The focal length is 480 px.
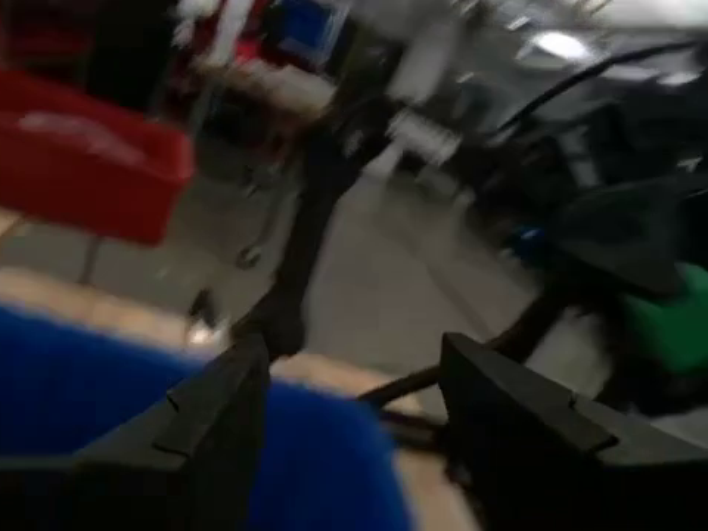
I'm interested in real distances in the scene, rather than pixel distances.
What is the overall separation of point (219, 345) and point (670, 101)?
0.62m

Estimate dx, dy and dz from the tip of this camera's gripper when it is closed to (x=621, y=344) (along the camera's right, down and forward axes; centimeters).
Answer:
(14.6, 2.4, 16.5)

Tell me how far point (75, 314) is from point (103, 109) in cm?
81.9

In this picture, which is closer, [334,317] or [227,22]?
[227,22]

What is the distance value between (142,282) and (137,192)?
1.26 m

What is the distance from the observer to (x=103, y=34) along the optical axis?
124.24 inches

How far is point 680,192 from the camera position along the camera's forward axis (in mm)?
295

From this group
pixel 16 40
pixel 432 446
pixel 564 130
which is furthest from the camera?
pixel 16 40

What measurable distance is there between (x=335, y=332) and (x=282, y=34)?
2.39m

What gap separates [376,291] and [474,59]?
10.725 ft

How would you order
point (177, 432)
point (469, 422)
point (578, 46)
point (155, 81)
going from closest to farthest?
1. point (177, 432)
2. point (469, 422)
3. point (155, 81)
4. point (578, 46)

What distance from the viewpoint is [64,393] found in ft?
1.20

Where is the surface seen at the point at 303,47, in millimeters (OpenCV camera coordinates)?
(-405, -1701, 3712)

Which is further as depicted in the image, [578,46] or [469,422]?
[578,46]

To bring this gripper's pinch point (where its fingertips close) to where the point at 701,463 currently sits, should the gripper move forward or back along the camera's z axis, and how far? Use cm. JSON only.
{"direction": "back", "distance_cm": 6.3}

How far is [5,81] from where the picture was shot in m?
1.12

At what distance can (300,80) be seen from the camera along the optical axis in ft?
8.15

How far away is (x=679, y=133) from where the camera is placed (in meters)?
0.34

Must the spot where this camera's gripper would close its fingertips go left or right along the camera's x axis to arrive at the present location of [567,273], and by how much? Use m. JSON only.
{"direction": "right", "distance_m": 0.115}

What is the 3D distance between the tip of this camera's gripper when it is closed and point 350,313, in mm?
2787

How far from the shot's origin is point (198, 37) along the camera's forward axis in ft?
7.66

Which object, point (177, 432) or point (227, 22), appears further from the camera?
point (227, 22)

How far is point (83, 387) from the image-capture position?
0.37 m

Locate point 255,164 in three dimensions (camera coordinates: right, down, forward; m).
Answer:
(-0.763, -0.779, 3.638)

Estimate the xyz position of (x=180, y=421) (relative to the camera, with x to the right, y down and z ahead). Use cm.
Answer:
(-2.4, 2.1, 6.3)

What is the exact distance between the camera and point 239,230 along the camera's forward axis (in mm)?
3230

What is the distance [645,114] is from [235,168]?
340.6cm
